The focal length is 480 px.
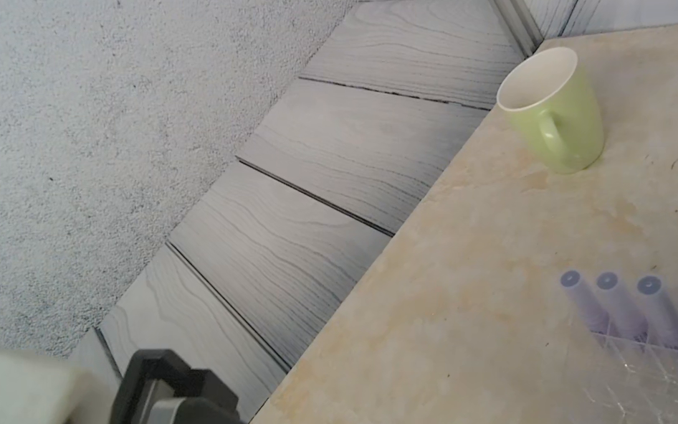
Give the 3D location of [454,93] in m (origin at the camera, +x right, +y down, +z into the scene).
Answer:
(0.167, -0.158, 0.694)

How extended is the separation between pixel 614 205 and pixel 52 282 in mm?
582

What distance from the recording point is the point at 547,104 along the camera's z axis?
44.3 centimetres

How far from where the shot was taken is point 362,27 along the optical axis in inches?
24.72

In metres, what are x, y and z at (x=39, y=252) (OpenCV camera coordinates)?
(-0.325, 0.041, 0.522)

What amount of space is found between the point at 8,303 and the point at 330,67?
0.447 m

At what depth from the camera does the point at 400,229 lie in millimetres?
637

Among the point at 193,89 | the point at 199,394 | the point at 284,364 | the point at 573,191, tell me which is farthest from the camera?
the point at 284,364

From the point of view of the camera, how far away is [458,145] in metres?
0.712

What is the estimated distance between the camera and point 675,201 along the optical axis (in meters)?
0.406

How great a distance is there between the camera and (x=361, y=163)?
659 mm

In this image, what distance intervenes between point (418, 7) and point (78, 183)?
470 mm

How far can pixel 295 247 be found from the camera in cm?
64.0

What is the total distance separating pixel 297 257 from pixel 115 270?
222mm

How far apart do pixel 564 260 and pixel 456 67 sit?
13.38 inches

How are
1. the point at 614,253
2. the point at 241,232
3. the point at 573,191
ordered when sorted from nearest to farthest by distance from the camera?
the point at 614,253 < the point at 573,191 < the point at 241,232

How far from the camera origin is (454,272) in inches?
20.61

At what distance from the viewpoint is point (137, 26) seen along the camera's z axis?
1.686ft

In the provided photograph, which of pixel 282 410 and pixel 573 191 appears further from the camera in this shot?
pixel 282 410

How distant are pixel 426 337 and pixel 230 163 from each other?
299 millimetres

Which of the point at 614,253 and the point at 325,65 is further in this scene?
the point at 325,65

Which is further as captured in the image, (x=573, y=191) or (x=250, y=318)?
(x=250, y=318)

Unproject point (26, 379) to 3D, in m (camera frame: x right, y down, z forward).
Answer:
(-0.054, 0.027, 0.083)
